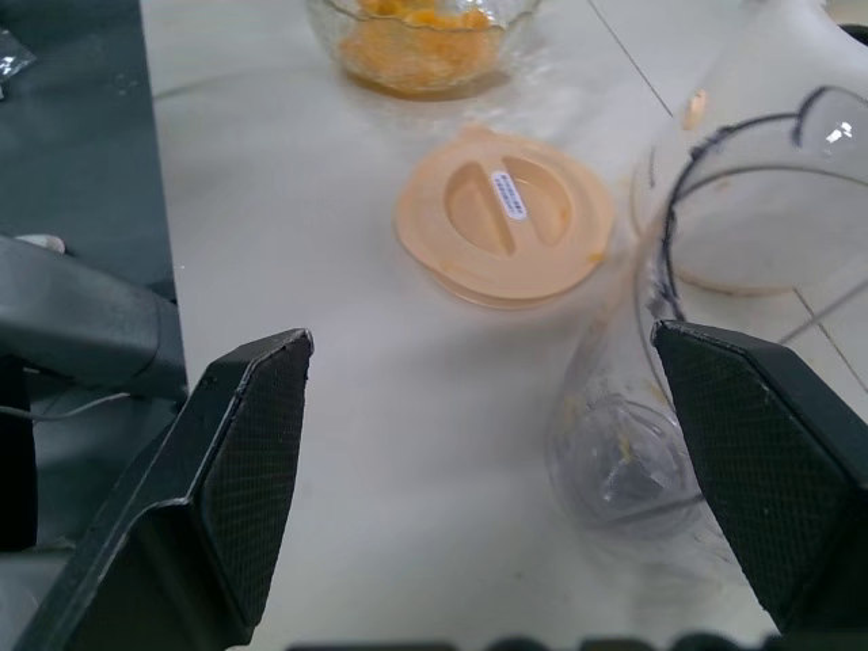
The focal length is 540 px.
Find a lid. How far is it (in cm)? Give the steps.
Location: (502, 216)
Edge pixels: (413, 175), (595, 266)
Span in pixels = √((595 - 413)² + (266 - 175)²) = 203 px
Physical span ≈ 12.3 cm
Distance = focal length · physical span / span in pixels = 540 · 12.3 / 203 = 32.7 cm
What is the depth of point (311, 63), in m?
0.41
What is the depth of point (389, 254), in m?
0.33
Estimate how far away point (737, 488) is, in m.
0.08
